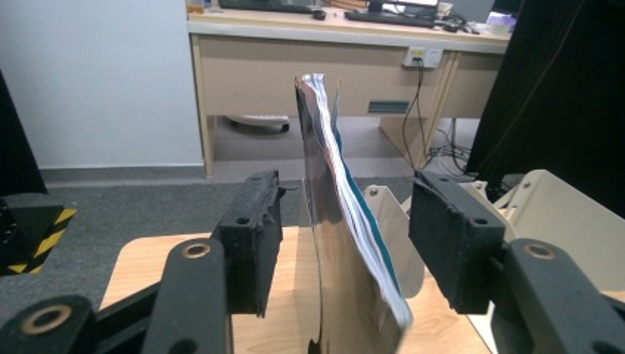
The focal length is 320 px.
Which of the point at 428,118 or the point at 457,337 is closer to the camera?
the point at 457,337

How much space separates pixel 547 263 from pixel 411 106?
1.709 m

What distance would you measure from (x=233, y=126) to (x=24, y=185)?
113.2 cm

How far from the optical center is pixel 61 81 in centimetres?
125.3

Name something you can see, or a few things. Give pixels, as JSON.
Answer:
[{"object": "magazine", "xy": [332, 205]}]

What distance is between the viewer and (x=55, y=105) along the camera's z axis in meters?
1.302

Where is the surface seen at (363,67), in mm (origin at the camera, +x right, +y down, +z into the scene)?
(231, -508, 1476)

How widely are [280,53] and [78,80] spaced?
812 millimetres

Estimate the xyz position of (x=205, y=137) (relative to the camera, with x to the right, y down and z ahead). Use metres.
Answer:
(-0.511, -0.186, 1.517)

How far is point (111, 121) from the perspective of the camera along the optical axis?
1387mm

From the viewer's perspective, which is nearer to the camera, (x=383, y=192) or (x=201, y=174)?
(x=383, y=192)

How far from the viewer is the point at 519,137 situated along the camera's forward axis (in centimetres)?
144.7

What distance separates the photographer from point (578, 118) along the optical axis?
4.486ft

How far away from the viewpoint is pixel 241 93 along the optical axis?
1439mm

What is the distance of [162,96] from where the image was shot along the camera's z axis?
1.360m

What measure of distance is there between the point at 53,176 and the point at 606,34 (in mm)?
2382

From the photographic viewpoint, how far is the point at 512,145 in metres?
1.469
